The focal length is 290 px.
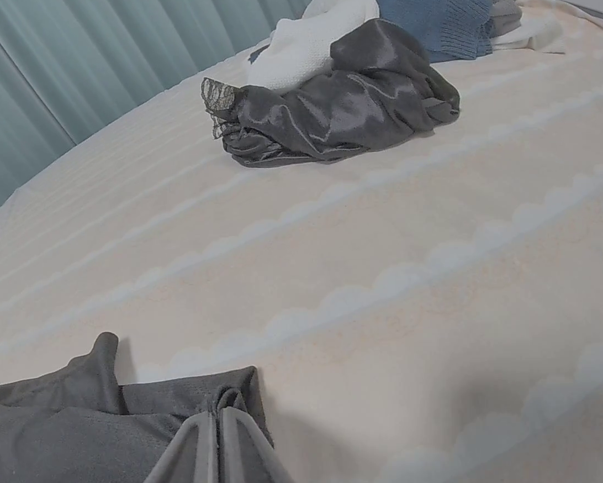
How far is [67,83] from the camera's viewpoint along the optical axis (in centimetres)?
102.5

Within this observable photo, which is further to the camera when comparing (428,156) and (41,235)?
(41,235)

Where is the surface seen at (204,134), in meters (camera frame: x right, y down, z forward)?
(-0.127, -0.150, 0.370)

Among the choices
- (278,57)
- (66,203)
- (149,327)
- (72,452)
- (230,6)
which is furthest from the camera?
(230,6)

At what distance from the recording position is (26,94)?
0.946m

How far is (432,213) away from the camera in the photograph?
6.50 inches

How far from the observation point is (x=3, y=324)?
0.633 ft

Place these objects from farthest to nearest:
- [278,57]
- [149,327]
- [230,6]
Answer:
[230,6], [278,57], [149,327]

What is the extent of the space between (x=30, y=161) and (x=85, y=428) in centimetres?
187.2

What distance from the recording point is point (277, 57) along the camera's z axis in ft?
0.869

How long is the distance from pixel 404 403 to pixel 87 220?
0.384 meters

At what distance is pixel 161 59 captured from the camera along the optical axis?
3.807ft

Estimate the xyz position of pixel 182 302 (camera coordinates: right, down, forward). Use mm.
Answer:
(-71, 37, 161)

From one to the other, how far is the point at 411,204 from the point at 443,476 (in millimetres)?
136

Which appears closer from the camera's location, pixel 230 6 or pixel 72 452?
pixel 72 452

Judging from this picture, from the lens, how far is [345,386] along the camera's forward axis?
110 mm

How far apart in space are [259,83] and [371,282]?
0.222 meters

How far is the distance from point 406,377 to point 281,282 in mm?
78

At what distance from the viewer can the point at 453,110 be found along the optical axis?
0.759 feet

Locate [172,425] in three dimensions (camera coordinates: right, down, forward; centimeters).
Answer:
(-4.8, 7.6, 9.4)

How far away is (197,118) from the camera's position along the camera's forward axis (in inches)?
17.57

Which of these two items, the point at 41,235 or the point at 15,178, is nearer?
the point at 41,235

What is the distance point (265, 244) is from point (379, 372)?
3.97 inches
